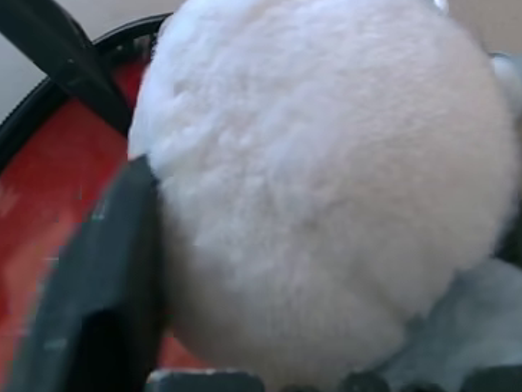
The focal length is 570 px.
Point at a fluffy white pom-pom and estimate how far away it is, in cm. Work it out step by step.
Location: (324, 129)
Opposite edges: (162, 208), (510, 120)
Size in pixels = √((510 - 162)² + (208 - 120)²) = 359 px
Actual size ≈ 6.2 cm
Depth = focal length · actual size / size in pixels = 570 · 6.2 / 359 = 9.8 cm
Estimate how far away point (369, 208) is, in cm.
8.6
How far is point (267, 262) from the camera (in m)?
0.089
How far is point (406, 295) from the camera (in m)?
0.085
